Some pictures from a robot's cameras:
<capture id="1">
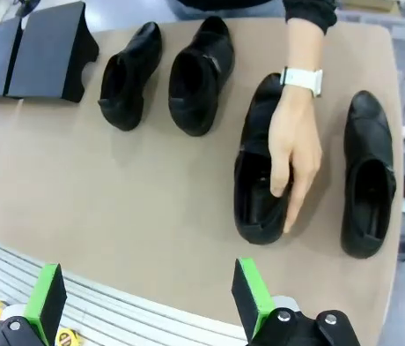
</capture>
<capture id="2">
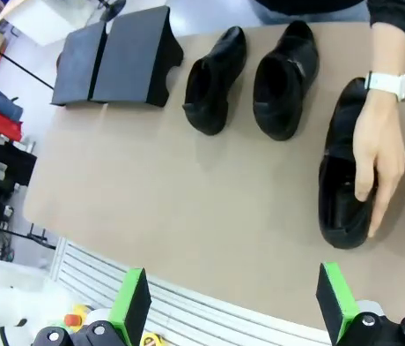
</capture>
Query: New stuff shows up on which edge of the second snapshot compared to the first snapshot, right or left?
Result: Left
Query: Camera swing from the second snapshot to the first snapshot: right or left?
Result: Right
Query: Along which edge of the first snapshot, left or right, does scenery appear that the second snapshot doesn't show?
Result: Right
